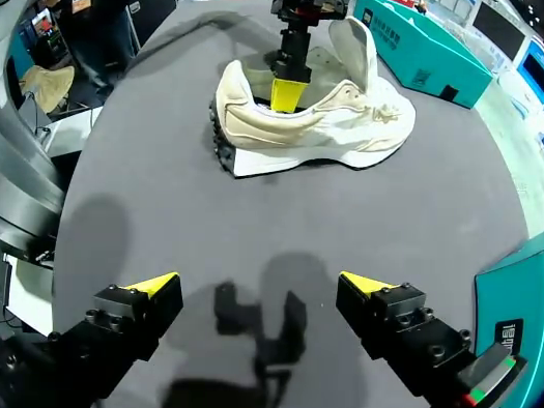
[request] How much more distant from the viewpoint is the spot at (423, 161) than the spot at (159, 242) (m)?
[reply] Around 0.072 metres deeper.
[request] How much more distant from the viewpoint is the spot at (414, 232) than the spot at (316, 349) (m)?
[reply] Around 0.056 metres deeper.
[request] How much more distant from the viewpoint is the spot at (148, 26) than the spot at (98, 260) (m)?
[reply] Around 1.057 metres deeper.
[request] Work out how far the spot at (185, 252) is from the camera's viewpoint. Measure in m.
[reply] The depth is 0.215 metres.
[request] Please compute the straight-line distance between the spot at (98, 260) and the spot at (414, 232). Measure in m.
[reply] The distance is about 0.396 metres.
